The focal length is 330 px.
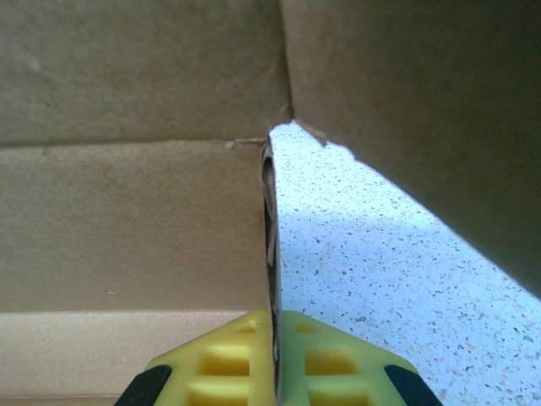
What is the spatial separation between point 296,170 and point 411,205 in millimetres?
118

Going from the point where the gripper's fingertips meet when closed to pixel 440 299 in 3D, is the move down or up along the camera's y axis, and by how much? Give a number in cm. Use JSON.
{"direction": "down", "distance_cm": 2.9}

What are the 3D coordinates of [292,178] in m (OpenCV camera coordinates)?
(0.022, -0.029, 0.339)

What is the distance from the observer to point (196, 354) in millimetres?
68

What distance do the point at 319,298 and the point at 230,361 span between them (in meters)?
0.169

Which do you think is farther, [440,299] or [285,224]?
[285,224]

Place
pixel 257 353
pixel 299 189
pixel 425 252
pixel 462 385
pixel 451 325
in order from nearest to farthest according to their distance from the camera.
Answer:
1. pixel 257 353
2. pixel 462 385
3. pixel 451 325
4. pixel 425 252
5. pixel 299 189

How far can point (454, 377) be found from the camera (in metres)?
0.189

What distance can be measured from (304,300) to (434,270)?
0.101 metres

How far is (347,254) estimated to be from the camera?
261 mm

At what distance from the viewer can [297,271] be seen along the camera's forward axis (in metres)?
0.251

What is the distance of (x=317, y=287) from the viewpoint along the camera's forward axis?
0.786 feet

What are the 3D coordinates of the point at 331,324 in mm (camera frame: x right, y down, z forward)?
(40, 78, 217)

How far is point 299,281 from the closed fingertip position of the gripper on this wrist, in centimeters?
15.3

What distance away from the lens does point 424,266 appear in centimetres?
24.9

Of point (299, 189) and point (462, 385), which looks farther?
point (299, 189)

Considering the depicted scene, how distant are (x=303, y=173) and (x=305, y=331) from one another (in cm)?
27.3

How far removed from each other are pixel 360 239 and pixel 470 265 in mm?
82

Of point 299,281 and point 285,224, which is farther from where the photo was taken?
point 285,224

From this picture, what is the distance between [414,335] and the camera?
209mm

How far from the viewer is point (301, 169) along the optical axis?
0.349 meters

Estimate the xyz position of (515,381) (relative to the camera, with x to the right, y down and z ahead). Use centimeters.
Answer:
(13.8, 9.9, 18.6)

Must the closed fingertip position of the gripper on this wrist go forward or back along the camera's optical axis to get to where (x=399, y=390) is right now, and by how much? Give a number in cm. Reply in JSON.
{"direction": "back", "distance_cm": 3.7}

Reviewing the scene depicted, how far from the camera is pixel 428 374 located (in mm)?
191

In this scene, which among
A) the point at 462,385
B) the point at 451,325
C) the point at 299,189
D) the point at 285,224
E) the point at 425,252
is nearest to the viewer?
the point at 462,385

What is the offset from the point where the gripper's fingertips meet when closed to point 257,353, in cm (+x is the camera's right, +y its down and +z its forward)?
(-0.4, -0.4, -2.4)

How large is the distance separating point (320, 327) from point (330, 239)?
198 mm
